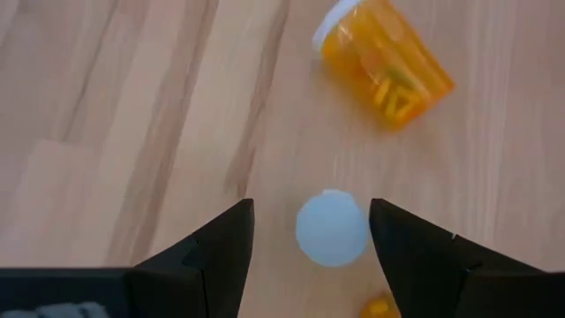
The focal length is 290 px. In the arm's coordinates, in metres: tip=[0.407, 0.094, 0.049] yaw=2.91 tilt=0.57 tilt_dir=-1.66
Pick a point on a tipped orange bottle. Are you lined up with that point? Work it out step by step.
Tipped orange bottle: at (386, 58)
Where the gripper would land: (310, 209)
Gap right in the picture ~ 0.038 m
Gap up in the picture ~ 0.075 m
Picture right, in the arm's axes = (cos(yaw), sin(yaw)) = (cos(2.91), sin(2.91)) = (-0.973, 0.230)
Picture up, in the arm's axes = (-sin(yaw), cos(yaw)) = (-0.230, -0.973)
Move = gap right * picture right + gap up * picture up = 0.038 * (-0.973, 0.230) + 0.075 * (-0.230, -0.973) = (-0.054, -0.064) m
New position = tip + move = (0.407, 0.094) + (-0.054, -0.064) = (0.353, 0.030) m
Length of the move = sqrt((-0.054)**2 + (-0.064)**2) = 0.084 m
Lined up (within 0.02 m)? 0.084 >= 0.02, so no
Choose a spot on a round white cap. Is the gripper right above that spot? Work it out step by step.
Round white cap: at (332, 228)
Where the gripper would land: (310, 209)
Gap right in the picture ~ 0.007 m
Gap up in the picture ~ -0.008 m
Picture right, in the arm's axes = (cos(yaw), sin(yaw)) = (cos(2.91), sin(2.91)) = (-0.973, 0.230)
Picture up, in the arm's axes = (-sin(yaw), cos(yaw)) = (-0.230, -0.973)
Move = gap right * picture right + gap up * picture up = 0.007 * (-0.973, 0.230) + (-0.008) * (-0.230, -0.973) = (-0.005, 0.009) m
New position = tip + move = (0.407, 0.094) + (-0.005, 0.009) = (0.402, 0.103) m
Length of the move = sqrt((-0.005)**2 + 0.009**2) = 0.010 m
Lined up (within 0.02 m)? 0.010 < 0.02, so yes
